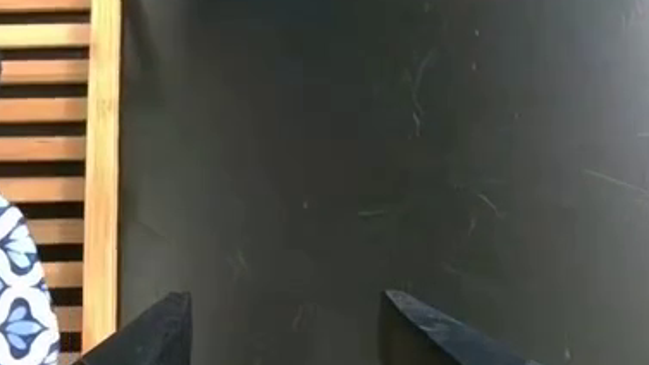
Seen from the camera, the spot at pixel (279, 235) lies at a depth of 0.351 metres.
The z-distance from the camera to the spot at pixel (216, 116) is 0.367 metres.
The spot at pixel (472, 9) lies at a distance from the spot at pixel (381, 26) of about 0.068 metres.
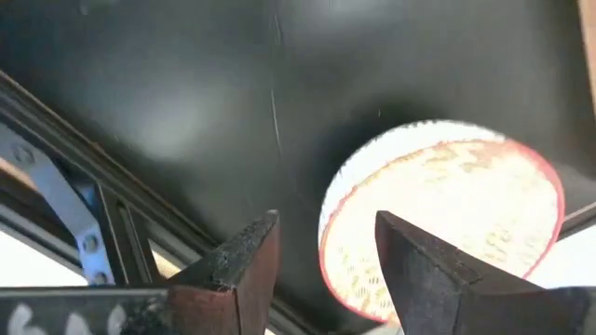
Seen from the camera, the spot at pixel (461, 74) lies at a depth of 0.166 metres.
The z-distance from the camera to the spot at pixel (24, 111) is 0.155 metres.
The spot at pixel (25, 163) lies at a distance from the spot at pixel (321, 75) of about 0.161 metres.
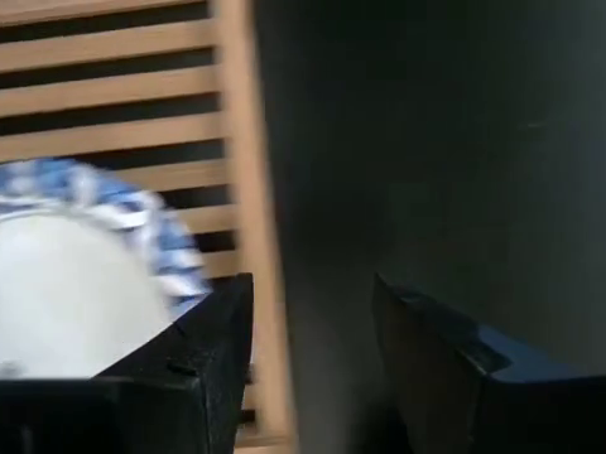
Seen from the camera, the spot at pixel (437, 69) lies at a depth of 0.238 metres.
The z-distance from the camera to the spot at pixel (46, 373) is 0.210 metres.
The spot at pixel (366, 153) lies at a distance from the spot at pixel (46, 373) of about 0.214 metres.
